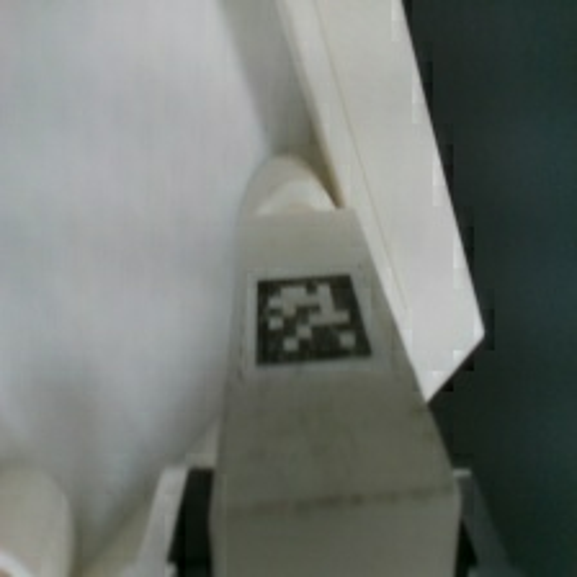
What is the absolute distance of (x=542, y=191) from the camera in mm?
159

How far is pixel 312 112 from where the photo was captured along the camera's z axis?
12.6 centimetres

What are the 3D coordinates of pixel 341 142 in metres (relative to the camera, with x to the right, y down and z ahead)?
(0.014, -0.023, 0.117)

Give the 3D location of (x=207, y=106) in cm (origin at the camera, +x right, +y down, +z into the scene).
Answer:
(-2.9, -3.3, 13.6)

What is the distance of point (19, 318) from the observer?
0.141 meters

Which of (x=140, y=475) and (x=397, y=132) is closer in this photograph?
(x=397, y=132)

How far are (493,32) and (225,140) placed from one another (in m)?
0.097

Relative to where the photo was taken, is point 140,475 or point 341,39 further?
point 140,475

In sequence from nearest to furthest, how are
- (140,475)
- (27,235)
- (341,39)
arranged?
(341,39), (27,235), (140,475)

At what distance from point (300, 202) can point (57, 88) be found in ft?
0.262

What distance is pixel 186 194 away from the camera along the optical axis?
0.141 meters

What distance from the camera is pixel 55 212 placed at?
136mm

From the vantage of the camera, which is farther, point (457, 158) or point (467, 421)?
point (467, 421)

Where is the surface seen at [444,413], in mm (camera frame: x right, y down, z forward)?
(64, 31, 172)

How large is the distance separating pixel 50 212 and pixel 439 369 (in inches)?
5.24

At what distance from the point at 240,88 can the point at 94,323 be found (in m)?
0.070

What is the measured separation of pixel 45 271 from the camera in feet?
0.457

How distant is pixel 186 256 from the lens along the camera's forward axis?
14.5cm

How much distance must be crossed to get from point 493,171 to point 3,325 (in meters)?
0.179

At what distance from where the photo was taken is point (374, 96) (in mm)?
116

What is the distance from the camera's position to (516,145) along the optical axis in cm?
15.4

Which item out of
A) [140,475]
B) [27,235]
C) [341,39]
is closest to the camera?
[341,39]

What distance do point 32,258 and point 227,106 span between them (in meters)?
0.072
